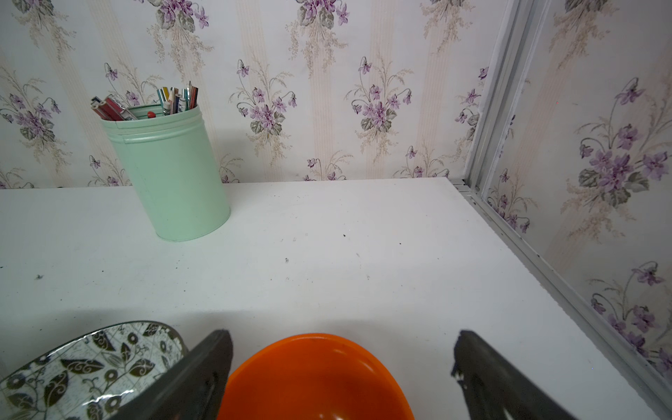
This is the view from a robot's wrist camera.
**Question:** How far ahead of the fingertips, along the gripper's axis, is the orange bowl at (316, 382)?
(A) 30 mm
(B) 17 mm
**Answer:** (A) 30 mm

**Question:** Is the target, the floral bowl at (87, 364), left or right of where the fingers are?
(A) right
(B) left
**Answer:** (B) left

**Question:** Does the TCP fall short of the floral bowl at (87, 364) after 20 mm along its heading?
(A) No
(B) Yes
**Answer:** (B) Yes

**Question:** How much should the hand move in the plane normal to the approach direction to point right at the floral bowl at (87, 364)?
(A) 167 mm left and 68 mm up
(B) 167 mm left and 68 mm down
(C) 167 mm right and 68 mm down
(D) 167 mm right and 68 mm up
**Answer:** (B) 167 mm left and 68 mm down

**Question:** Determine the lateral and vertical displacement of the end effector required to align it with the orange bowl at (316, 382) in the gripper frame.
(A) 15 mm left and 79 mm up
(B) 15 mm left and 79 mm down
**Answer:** (B) 15 mm left and 79 mm down

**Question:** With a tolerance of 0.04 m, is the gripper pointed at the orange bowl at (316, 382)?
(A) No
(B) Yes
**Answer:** (A) No

